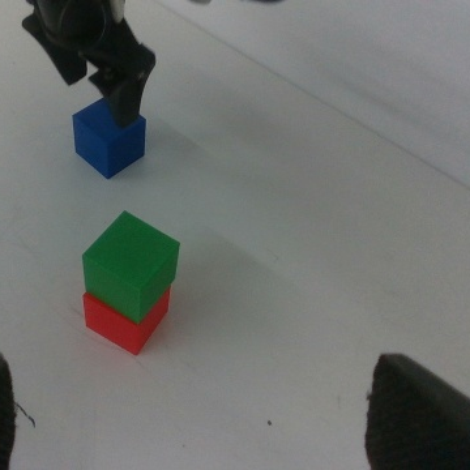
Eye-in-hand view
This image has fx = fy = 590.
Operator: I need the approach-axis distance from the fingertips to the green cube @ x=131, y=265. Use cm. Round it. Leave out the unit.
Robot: 27
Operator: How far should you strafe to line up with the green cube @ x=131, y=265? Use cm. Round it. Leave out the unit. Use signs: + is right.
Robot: -3
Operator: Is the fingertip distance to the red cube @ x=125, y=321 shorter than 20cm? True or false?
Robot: false
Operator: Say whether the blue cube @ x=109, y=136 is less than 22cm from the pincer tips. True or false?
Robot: false
